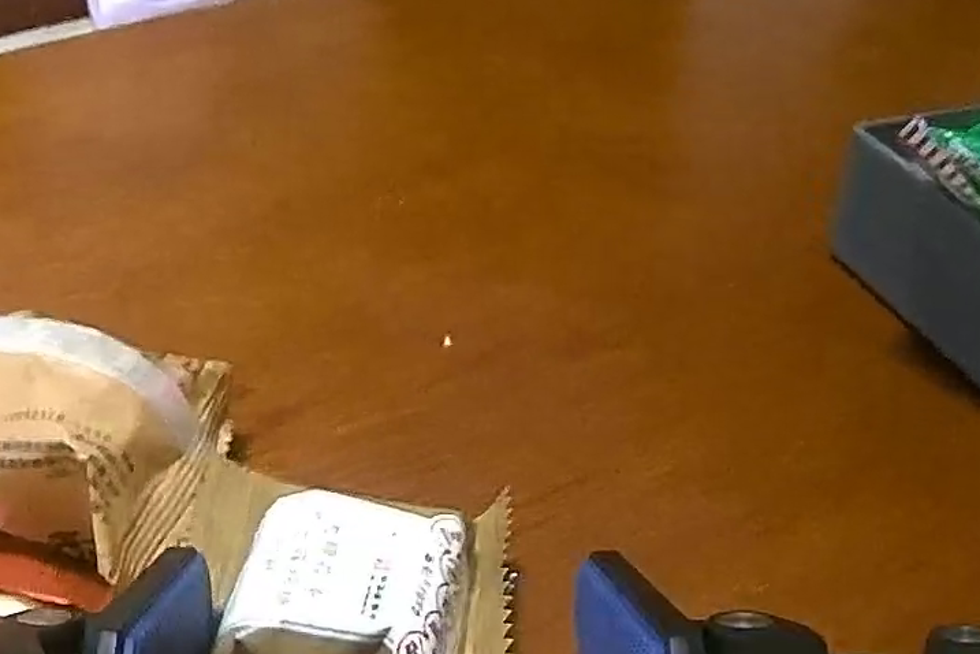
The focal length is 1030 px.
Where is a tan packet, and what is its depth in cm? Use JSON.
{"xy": [41, 430], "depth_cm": 17.4}
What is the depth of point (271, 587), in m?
0.16
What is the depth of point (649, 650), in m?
0.11
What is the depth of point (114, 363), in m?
0.19
